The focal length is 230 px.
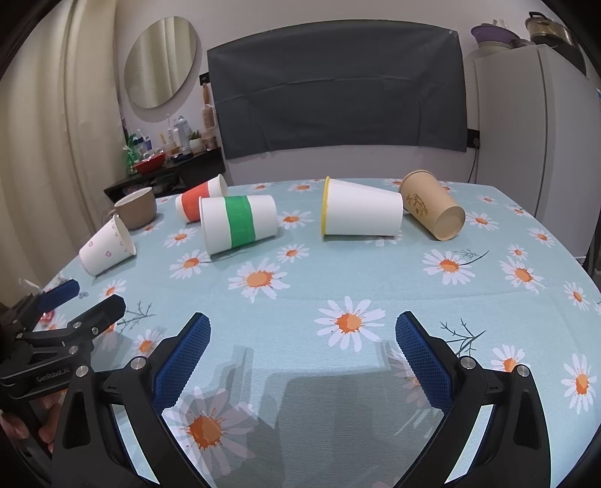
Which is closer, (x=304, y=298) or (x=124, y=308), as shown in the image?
(x=124, y=308)

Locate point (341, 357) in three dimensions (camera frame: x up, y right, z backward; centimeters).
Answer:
(-7.5, 2.9, -14.7)

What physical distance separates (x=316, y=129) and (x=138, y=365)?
101.4 centimetres

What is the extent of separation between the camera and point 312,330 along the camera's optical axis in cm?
17.1

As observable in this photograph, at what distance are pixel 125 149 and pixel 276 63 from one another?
38.26 inches

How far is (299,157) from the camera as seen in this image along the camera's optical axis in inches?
38.76

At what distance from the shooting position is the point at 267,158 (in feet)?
3.34

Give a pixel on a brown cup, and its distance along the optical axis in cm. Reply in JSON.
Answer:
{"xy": [432, 210], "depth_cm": 23.8}

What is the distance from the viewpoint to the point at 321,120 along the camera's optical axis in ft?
2.85

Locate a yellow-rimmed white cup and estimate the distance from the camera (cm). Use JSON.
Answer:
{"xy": [362, 214], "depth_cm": 24.5}

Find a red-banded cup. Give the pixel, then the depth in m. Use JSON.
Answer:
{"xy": [192, 202], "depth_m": 0.355}

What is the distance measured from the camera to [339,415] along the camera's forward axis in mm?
111

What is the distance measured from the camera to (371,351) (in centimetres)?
14.7

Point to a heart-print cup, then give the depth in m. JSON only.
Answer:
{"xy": [107, 248], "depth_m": 0.259}

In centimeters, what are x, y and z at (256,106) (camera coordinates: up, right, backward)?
(64.8, -19.4, -88.2)

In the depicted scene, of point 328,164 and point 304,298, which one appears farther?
point 328,164

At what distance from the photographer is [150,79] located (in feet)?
2.72

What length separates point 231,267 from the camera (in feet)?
0.84

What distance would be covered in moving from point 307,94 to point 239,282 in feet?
2.98

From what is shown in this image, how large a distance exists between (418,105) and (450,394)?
3.429 ft

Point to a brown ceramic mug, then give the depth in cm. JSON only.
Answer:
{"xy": [136, 212], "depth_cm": 39.2}

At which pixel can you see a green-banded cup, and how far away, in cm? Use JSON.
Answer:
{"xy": [238, 223], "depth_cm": 25.6}

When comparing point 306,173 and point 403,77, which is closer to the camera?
point 403,77
